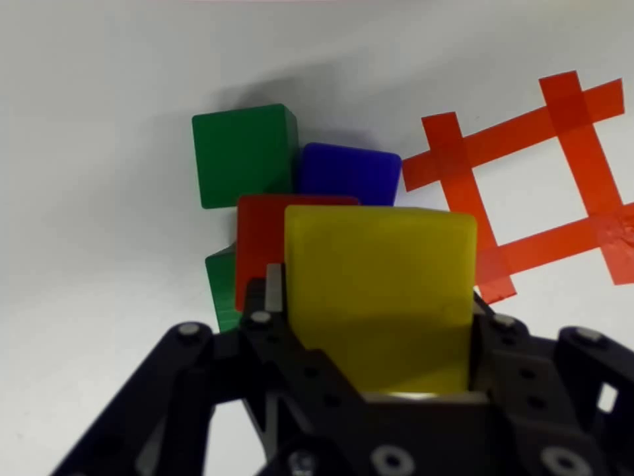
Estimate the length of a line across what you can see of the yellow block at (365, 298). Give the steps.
True size ≈ 5.2 cm
Edge pixels: (287, 296), (471, 301)
Size in the image = √((471 − 287)² + (301 − 296)²) = 184 px
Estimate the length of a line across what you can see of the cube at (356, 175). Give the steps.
True size ≈ 4.8 cm
Edge pixels: (300, 168), (397, 181)
Size in the image = √((397 − 300)² + (181 − 168)²) = 98 px
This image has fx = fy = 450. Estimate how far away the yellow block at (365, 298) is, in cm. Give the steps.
Depth = focal length × true size / size in the image = 450 × 5.2 / 184 = 12.7 cm
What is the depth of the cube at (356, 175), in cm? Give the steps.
Depth = focal length × true size / size in the image = 450 × 4.8 / 98 = 22.0 cm
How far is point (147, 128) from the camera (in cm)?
29.4
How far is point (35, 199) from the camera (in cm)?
31.6
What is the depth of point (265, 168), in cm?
23.1
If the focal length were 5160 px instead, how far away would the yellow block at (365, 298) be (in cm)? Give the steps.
Depth = focal length × true size / size in the image = 5160 × 5.2 / 184 = 145.8 cm
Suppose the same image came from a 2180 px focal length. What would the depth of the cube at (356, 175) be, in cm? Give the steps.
Depth = focal length × true size / size in the image = 2180 × 4.8 / 98 = 106.8 cm
